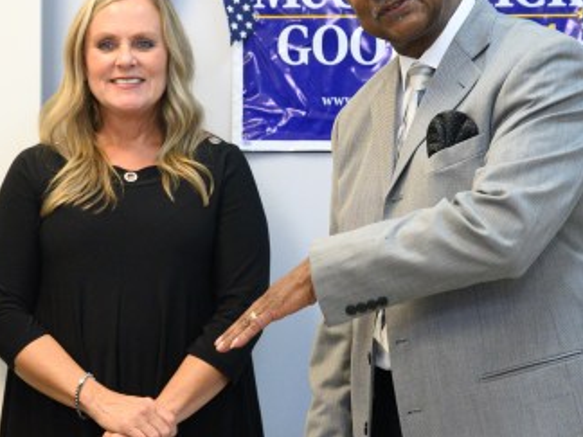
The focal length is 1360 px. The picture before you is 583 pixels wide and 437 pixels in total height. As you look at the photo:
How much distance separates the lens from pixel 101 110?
118 inches

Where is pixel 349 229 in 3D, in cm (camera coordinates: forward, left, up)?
(218, -9, -2)

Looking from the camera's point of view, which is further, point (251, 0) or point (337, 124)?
point (251, 0)

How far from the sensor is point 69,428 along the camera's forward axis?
280 cm

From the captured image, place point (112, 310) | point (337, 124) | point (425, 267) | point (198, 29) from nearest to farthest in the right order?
point (425, 267) → point (337, 124) → point (112, 310) → point (198, 29)

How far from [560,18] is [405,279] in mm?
1595

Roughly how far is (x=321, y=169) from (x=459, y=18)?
122 cm

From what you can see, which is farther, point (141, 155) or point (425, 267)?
point (141, 155)

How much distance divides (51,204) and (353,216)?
90 centimetres

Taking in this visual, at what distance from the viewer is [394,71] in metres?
2.21

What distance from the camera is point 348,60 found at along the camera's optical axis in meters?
3.30

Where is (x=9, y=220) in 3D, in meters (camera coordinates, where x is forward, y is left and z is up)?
(2.86, 0.59, 0.00)

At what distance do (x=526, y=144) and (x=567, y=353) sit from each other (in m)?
0.30

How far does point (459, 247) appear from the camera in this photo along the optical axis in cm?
184

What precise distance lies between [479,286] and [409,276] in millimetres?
135

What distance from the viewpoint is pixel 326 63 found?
3300 millimetres

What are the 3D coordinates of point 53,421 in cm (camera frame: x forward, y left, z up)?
(281, 49, -42)

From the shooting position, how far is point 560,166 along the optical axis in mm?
1895

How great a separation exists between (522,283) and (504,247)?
0.40ft

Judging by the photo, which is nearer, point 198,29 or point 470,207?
point 470,207

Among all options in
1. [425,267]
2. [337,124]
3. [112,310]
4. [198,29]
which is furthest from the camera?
[198,29]

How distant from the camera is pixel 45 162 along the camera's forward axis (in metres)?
2.91

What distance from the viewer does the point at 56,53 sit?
3331 millimetres
